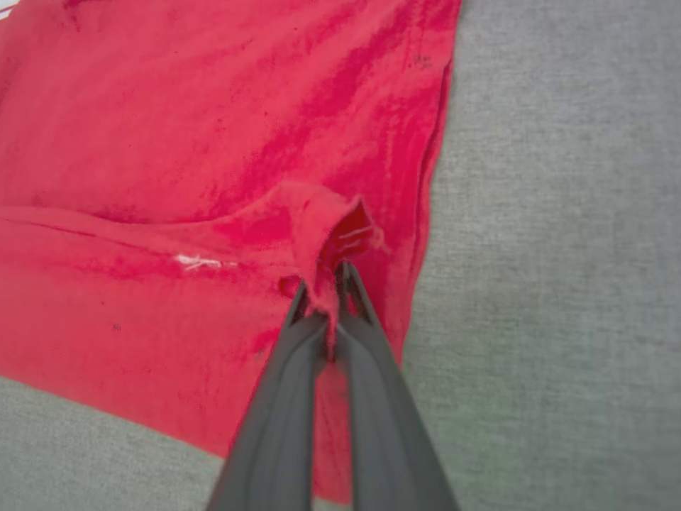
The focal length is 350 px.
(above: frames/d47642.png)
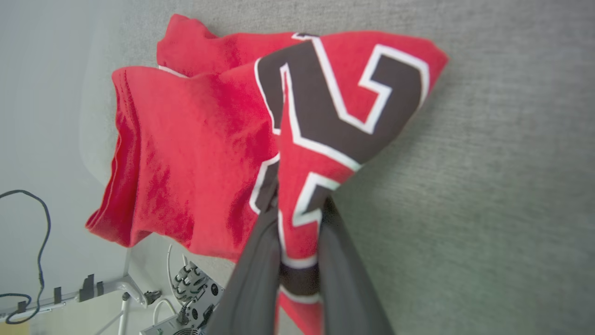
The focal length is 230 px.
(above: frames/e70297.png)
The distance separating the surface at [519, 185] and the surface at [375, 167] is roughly fifty-three millimetres.
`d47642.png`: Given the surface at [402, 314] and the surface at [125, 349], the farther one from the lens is the surface at [125, 349].
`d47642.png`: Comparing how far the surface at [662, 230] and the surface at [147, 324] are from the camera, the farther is the surface at [147, 324].
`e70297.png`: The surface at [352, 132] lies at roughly seventy millimetres from the camera.
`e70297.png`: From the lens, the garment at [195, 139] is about one hundred forty-two millimetres away.
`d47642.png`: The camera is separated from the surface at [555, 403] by one hundred twelve millimetres.
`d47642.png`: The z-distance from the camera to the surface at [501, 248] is one hundred twenty-three millimetres.
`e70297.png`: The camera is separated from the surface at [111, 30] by three hundred sixteen millimetres.
